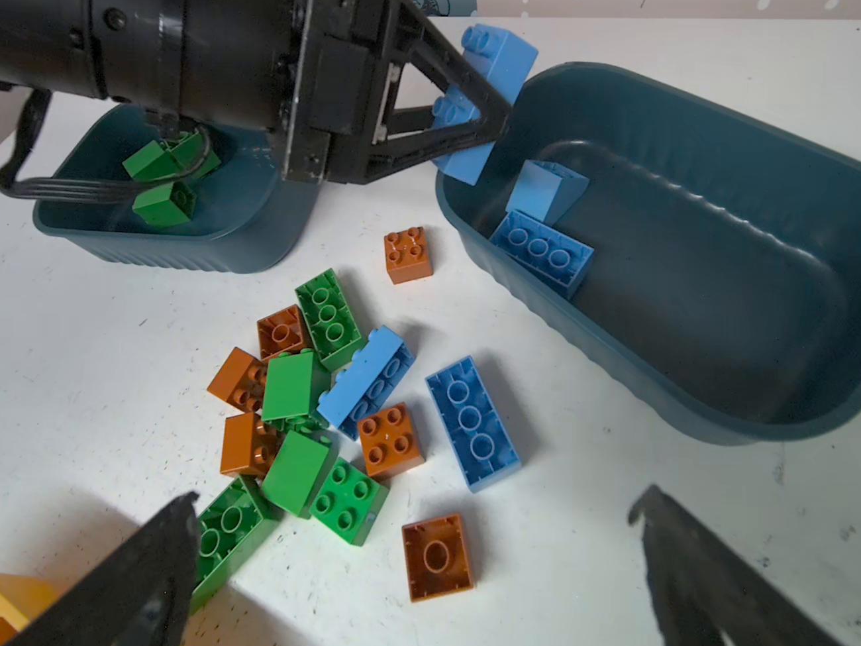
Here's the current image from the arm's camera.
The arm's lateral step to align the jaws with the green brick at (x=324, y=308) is three inches left.
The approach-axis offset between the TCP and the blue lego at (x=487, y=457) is four inches.
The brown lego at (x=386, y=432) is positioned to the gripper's left.
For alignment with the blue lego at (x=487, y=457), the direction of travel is right.
